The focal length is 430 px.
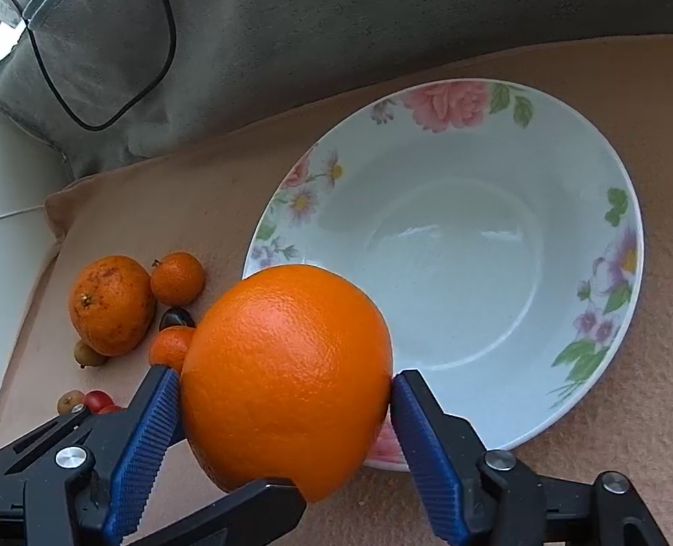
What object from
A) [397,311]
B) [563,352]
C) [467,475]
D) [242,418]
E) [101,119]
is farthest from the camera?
[101,119]

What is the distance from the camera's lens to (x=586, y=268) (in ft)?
0.449

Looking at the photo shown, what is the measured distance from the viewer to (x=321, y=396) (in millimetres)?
100

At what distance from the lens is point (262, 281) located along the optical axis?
0.392ft

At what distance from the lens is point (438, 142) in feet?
0.667

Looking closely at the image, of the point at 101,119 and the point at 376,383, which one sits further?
the point at 101,119

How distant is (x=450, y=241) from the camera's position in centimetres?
18.9

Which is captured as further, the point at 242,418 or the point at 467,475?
the point at 242,418

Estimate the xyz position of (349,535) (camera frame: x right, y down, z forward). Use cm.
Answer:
(0.9, 10.9, 15.2)

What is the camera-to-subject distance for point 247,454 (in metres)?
0.097

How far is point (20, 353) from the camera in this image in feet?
1.295

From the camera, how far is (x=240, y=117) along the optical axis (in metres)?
0.286

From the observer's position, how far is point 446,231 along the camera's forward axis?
7.54 inches

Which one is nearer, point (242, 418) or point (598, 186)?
point (242, 418)

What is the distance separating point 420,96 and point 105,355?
29.0 cm

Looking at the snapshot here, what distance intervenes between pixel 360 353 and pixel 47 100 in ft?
1.371

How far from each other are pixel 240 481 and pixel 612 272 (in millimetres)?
134

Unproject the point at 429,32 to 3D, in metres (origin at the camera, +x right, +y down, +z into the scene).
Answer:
(0.053, -0.127, 0.197)

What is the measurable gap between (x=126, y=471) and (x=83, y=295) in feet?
0.768

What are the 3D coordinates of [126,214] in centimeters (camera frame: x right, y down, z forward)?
(-20.8, -5.9, 38.4)

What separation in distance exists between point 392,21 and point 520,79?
0.075 metres

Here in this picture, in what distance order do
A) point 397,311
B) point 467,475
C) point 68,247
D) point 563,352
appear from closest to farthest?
1. point 467,475
2. point 563,352
3. point 397,311
4. point 68,247

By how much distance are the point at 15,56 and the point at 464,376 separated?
463 millimetres
